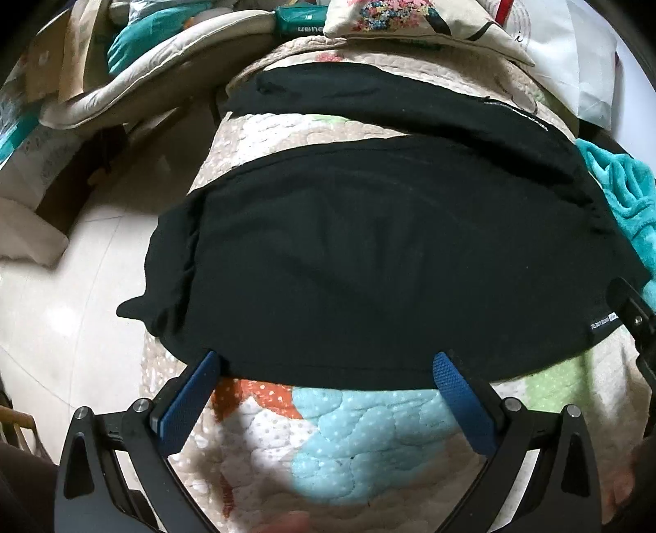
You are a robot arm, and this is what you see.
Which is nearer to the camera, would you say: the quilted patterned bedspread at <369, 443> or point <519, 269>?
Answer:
quilted patterned bedspread at <369, 443>
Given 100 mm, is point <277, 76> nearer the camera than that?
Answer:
no
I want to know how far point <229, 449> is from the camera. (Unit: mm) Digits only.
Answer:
90
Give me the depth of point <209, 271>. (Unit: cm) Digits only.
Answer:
13.6
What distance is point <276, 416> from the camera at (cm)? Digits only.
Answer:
9.7
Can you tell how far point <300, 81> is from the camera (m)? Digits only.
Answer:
0.228
